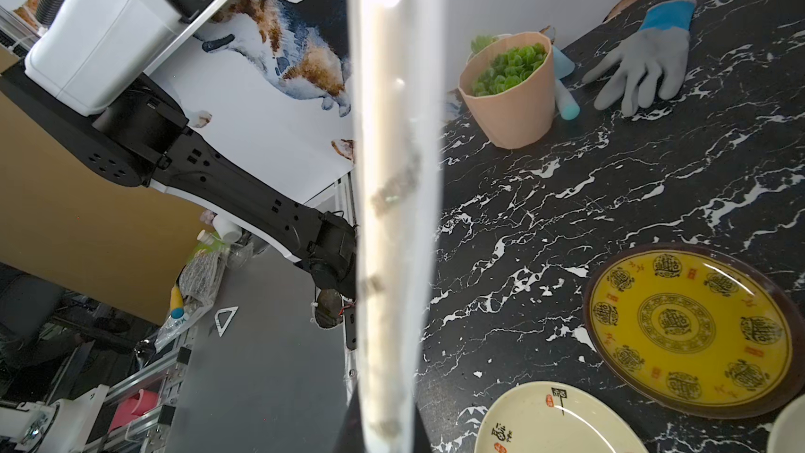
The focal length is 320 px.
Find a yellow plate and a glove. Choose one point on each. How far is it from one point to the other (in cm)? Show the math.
Yellow plate: at (697, 329), depth: about 29.3 cm
Glove: at (652, 54), depth: about 46.7 cm
Difference across the image: about 33.5 cm
Depth difference = 46.7 - 29.3 = 17.4 cm
Total distance = sqrt(difference across the image^2 + depth difference^2) = sqrt(33.5^2 + 17.4^2) = 37.7 cm
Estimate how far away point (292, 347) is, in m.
0.56
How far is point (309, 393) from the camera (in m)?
0.49
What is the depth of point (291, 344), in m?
0.57
